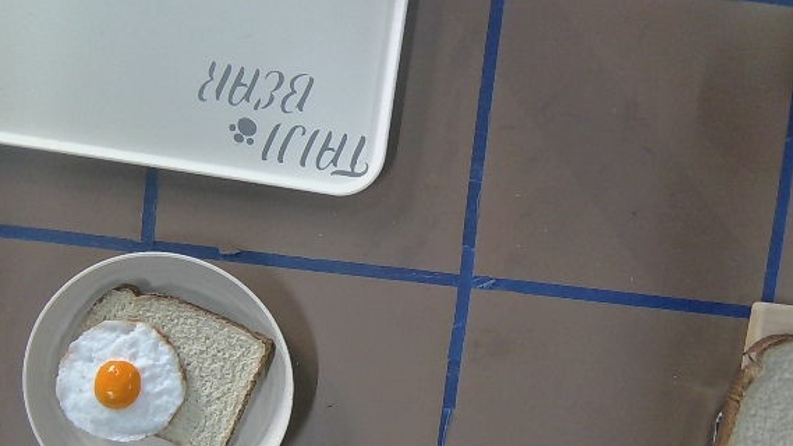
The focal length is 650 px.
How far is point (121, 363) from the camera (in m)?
0.477
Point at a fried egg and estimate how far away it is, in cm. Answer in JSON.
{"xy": [119, 378], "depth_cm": 47.4}
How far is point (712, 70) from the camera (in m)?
0.493
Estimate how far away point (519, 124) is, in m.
0.495
